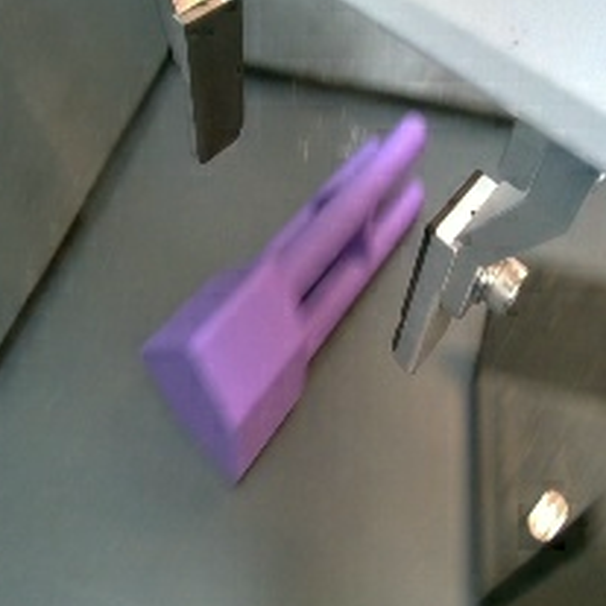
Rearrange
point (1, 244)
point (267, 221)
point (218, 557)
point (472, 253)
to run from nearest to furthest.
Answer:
point (472, 253)
point (218, 557)
point (1, 244)
point (267, 221)

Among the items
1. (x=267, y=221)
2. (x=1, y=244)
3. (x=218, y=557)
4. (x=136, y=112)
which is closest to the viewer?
(x=218, y=557)

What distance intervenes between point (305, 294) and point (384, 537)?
0.265ft

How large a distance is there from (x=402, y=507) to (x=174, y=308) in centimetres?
12.3

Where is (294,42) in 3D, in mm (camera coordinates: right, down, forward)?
(-6, -127, 302)

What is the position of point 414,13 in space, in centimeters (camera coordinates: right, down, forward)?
(1.7, -3.3, 7.1)

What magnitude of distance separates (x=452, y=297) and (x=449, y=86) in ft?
0.67

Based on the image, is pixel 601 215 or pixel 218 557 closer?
pixel 218 557

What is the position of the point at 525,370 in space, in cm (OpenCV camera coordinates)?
(9.5, 2.2, 20.1)

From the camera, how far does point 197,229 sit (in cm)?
24.4

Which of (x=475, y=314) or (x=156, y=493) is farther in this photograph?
(x=475, y=314)

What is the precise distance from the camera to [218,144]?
0.16 metres

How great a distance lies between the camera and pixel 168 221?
246 mm

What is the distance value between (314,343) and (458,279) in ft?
0.29

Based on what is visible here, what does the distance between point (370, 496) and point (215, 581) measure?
2.52 inches

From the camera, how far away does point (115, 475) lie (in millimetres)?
177

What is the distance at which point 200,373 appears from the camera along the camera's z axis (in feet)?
0.47

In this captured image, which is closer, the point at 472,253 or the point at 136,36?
the point at 472,253

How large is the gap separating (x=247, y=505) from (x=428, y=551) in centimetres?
7.0

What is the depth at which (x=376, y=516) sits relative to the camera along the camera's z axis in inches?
6.98

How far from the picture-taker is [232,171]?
268 mm

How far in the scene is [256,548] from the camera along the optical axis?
168 mm

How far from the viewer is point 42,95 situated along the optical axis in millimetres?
231
